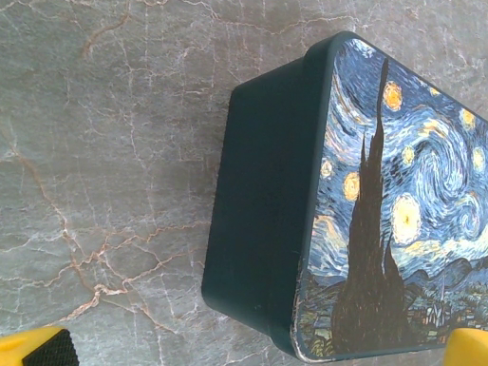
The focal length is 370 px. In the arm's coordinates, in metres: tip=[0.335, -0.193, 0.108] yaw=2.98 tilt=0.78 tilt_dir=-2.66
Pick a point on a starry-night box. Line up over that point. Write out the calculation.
Starry-night box: pixel (356, 244)
Where the gripper would land: (128, 283)
Error right in the image ≈ 0.066 m
Error up in the image ≈ 0.018 m
Image right, in the arm's axes = (cos(yaw), sin(yaw)) = (cos(2.98), sin(2.98)) = (-0.987, 0.161)
Image up, in the arm's axes = (-sin(yaw), cos(yaw)) = (-0.161, -0.987)
Move = error right × image right + error up × image up = 0.066 × (-0.987, 0.161) + 0.018 × (-0.161, -0.987) = (-0.068, -0.007) m
Target = tip + move = (0.335, -0.193) + (-0.068, -0.007) = (0.267, -0.200) m
Distance to move = √((-0.068)² + (-0.007)²) = 0.068 m
Lined up already (within 0.02 m)? 0.068 ≥ 0.02, so no
